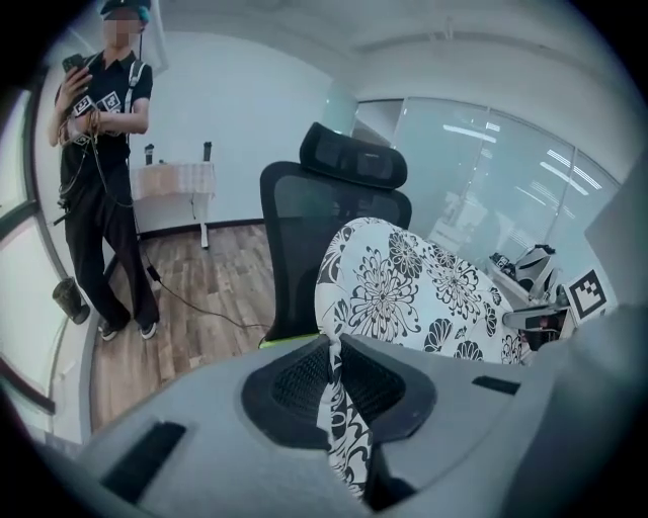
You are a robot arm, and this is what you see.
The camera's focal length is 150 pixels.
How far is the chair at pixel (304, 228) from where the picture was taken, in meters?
0.392 m
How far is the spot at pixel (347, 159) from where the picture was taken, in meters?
0.399 m
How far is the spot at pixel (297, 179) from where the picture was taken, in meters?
0.362 m
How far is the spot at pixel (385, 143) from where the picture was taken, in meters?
2.059 m
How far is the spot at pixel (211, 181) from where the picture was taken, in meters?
1.113 m
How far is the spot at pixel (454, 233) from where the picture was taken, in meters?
1.282 m
